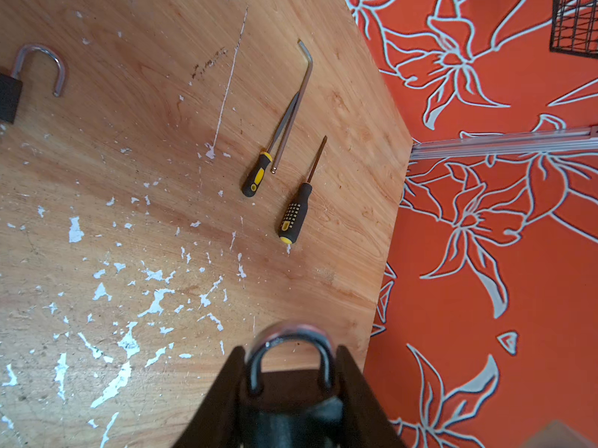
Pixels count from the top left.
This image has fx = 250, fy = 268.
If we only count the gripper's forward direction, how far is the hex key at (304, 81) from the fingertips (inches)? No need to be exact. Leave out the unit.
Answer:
14
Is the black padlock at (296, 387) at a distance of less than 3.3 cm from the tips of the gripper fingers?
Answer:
Yes
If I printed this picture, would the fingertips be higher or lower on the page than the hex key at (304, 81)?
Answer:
Lower
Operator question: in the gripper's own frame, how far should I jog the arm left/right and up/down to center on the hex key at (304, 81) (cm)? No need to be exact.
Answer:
right: 3 and up: 9
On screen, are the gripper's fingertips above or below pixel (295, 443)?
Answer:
Above
